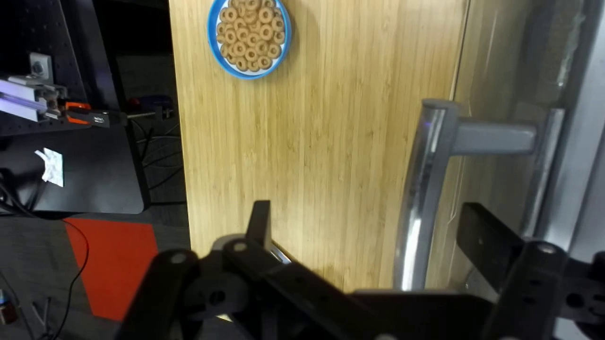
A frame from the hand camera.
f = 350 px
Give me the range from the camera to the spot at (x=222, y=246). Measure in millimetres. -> 116 millimetres
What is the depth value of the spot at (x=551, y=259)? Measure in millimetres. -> 109 millimetres
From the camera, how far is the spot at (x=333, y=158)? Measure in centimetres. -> 42.2 centimetres
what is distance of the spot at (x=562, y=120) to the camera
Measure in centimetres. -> 12.1 centimetres
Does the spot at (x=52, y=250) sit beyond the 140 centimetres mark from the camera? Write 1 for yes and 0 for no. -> 1
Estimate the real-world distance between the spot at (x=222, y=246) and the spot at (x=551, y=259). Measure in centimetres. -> 10.5 centimetres
